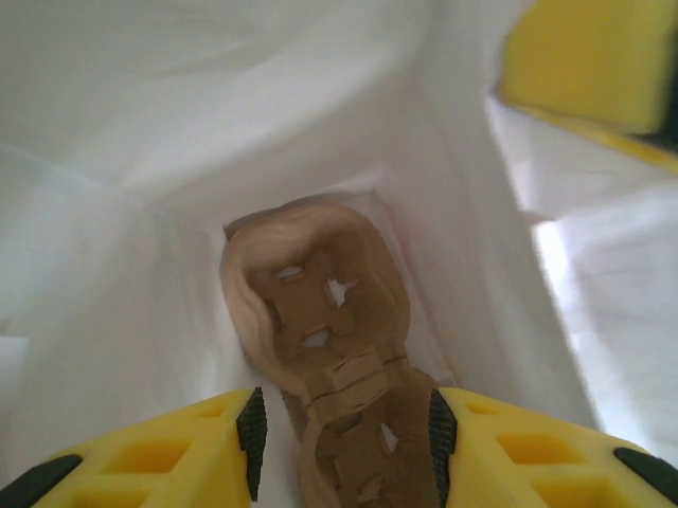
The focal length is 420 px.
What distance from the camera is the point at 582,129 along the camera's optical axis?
0.215 feet

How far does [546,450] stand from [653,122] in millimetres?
53

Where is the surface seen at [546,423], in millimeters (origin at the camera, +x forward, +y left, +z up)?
(71, -36, -29)

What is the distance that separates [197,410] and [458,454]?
1.92 inches

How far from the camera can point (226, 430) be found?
0.071m

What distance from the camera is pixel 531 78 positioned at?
0.076m

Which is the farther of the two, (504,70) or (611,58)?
(504,70)

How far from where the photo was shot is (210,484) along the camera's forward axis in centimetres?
6.1

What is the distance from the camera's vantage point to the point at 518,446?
0.071 metres

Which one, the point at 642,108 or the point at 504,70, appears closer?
the point at 642,108

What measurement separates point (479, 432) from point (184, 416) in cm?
5.2

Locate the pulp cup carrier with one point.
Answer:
[318,307]

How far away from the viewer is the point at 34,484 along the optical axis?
0.057 metres

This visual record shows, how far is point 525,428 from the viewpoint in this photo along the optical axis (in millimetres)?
70

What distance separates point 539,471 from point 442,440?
28 millimetres

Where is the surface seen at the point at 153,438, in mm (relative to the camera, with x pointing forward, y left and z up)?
(71, 32, -32)

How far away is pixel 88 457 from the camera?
6.3 cm
